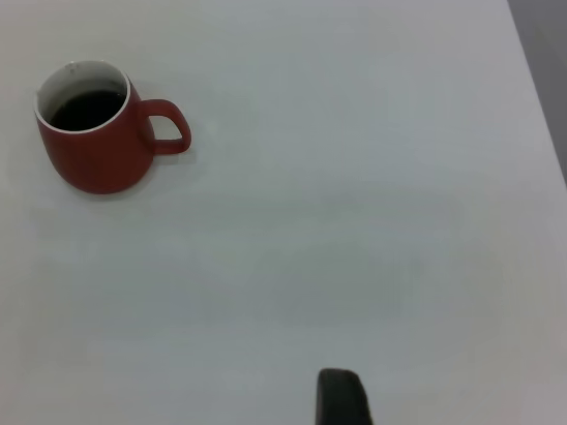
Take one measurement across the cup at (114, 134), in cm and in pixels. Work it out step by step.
Real span ≈ 11.7 cm
Edge pixels: (68, 64), (142, 177)
Span in pixels = √((142 - 68)² + (177 - 64)²) = 135 px
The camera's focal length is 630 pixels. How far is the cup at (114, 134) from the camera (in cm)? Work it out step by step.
Distance = focal length · real span / span in pixels = 630 · 11.7 / 135 = 54.6 cm
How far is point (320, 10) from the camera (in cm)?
68.0
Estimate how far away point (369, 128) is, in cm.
60.1
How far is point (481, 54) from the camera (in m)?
0.64
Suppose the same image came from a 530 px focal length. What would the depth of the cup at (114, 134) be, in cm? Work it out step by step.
Distance = focal length · real span / span in pixels = 530 · 11.7 / 135 = 45.9 cm
